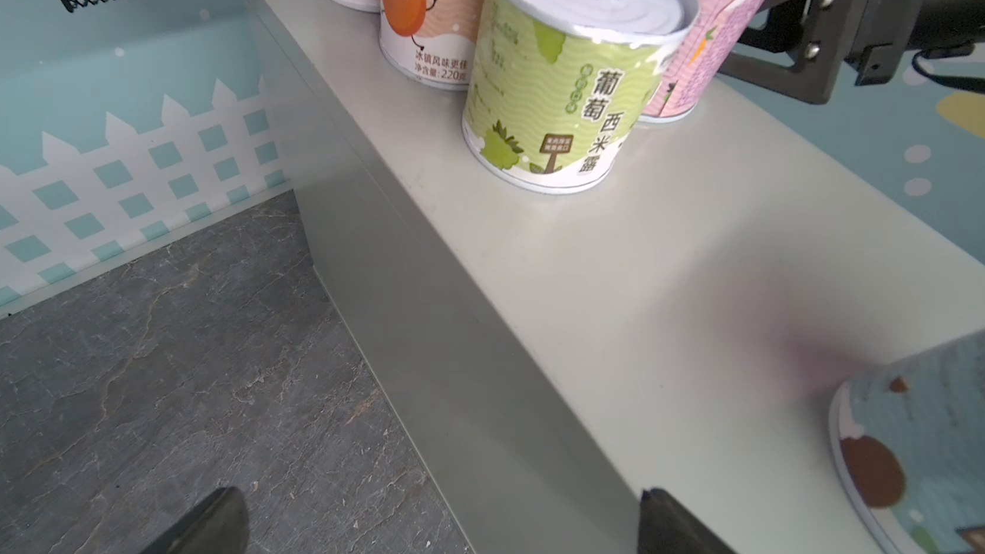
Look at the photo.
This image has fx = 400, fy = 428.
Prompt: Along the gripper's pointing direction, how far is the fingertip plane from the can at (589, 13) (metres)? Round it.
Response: 0.09 metres

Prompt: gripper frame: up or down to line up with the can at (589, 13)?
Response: up

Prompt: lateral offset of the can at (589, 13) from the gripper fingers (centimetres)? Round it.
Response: right by 5 centimetres

